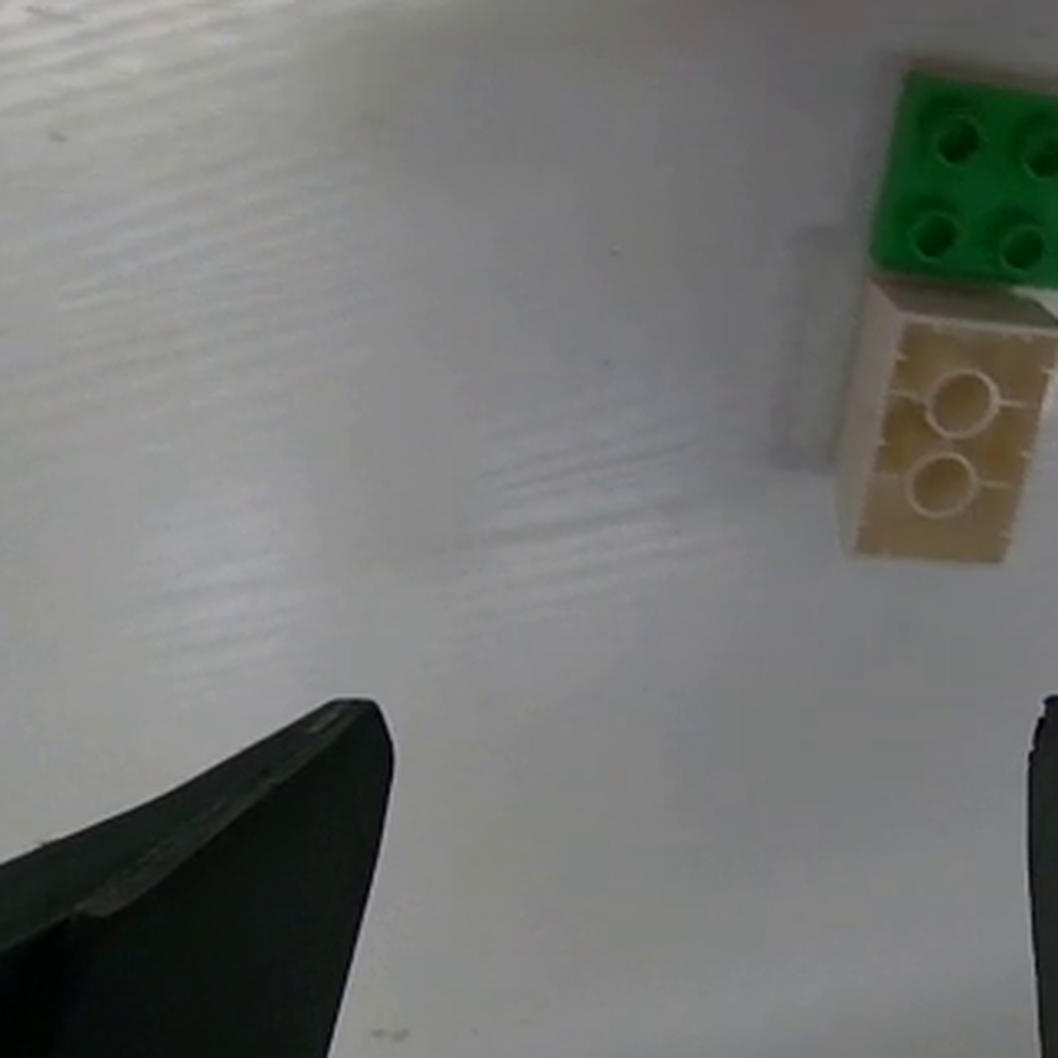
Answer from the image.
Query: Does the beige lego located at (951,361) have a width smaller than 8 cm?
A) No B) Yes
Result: B
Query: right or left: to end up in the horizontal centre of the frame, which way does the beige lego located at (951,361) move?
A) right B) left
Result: B
